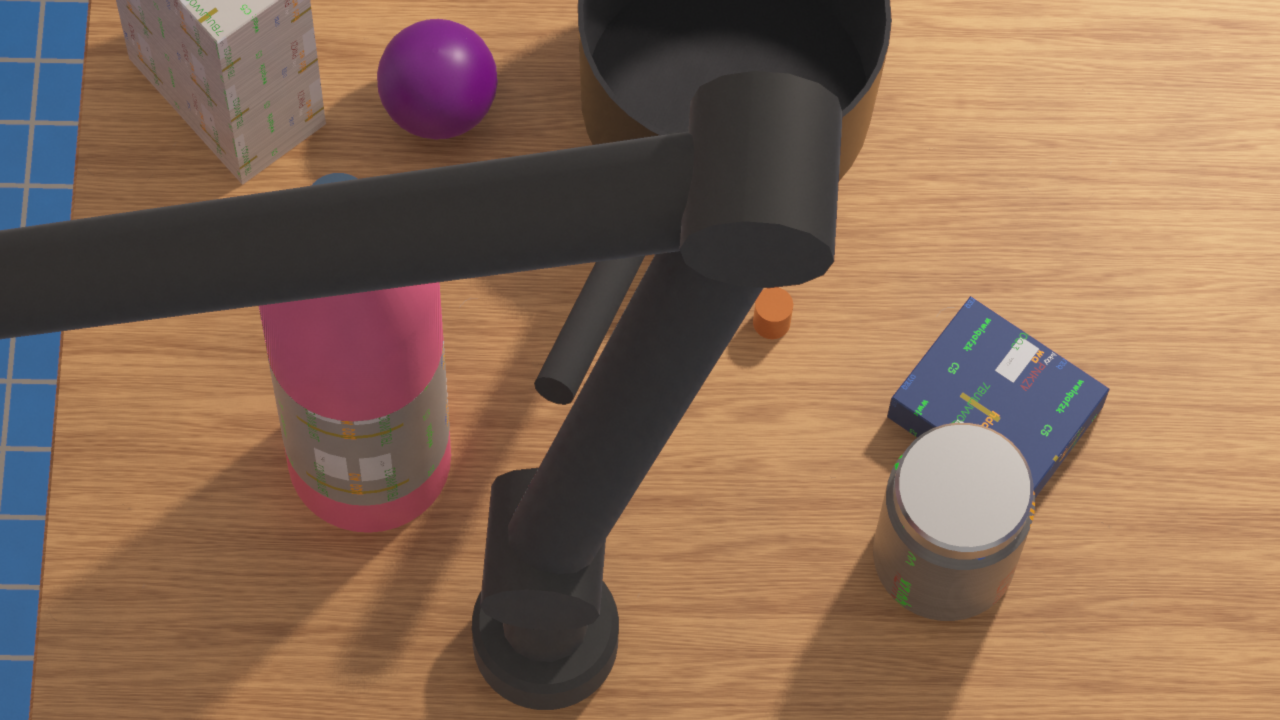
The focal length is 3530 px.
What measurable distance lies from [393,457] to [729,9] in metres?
0.374

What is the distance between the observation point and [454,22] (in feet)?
6.382

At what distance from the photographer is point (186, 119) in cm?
197.1

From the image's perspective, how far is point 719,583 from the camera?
187.5 cm

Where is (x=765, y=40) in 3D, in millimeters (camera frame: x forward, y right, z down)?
(2001, 71, -181)

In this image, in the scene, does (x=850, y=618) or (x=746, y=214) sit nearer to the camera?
(x=746, y=214)

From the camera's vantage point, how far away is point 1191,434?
191.5 centimetres

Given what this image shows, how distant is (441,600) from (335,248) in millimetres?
509

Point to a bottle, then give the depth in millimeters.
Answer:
(362,401), 1718 millimeters

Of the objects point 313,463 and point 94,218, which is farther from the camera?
point 313,463

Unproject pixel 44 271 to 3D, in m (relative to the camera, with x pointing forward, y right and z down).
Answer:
(1.438, -0.243, -0.036)

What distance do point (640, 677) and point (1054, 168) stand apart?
14.98 inches

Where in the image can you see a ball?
(437,79)

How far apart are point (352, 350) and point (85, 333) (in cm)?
30.7

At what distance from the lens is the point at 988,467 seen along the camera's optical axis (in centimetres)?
179.2

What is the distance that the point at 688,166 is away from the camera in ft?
4.372

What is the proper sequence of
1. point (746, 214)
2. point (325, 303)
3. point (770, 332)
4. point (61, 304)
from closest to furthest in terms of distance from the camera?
point (746, 214) → point (61, 304) → point (325, 303) → point (770, 332)

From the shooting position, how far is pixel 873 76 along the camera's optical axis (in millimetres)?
1891

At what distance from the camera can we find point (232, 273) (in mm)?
1408
